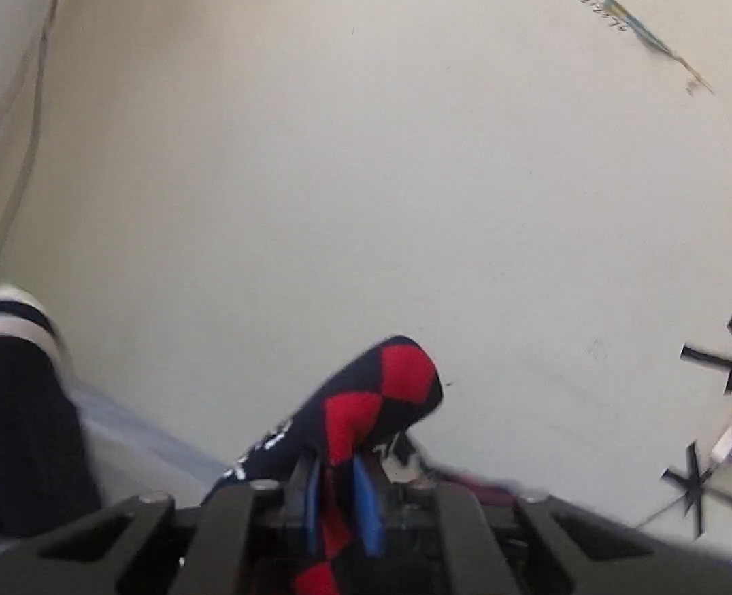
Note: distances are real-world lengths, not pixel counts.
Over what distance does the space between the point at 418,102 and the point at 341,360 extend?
0.294 m

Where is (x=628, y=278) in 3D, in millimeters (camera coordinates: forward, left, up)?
(565, -323, 29)

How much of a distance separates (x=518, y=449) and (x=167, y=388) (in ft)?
1.434

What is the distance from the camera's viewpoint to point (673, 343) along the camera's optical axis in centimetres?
58.6

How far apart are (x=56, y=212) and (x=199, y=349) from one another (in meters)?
0.237

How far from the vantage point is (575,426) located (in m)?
0.598

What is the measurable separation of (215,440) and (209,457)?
2.2cm

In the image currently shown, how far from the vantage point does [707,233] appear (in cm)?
56.0

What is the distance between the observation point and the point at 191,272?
0.529m

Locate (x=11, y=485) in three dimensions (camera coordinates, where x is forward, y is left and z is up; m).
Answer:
(0.286, 0.260, -0.133)

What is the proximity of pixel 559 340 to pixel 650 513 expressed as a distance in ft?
1.147

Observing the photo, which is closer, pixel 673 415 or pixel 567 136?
pixel 567 136

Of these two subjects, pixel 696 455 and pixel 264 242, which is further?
pixel 696 455

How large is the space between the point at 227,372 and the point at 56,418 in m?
0.253

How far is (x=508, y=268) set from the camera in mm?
553

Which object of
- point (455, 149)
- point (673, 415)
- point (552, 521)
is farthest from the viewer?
point (673, 415)

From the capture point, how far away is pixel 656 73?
0.510m

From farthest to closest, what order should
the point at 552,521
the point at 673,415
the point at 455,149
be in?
the point at 673,415 → the point at 455,149 → the point at 552,521

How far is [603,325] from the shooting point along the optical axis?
22.60 inches

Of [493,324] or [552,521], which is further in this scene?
[493,324]

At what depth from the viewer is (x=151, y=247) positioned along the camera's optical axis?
52.0 cm

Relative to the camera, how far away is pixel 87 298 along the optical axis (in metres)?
0.524

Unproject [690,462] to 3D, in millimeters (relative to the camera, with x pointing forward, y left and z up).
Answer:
(626, -499, -238)
